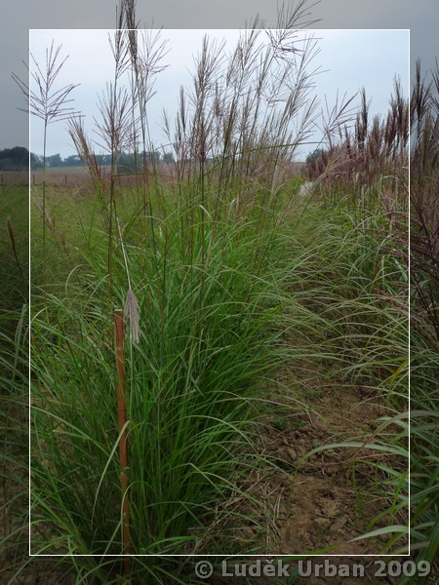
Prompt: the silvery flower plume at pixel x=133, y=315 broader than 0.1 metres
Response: no

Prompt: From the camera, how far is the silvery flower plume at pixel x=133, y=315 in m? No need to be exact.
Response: 2.7

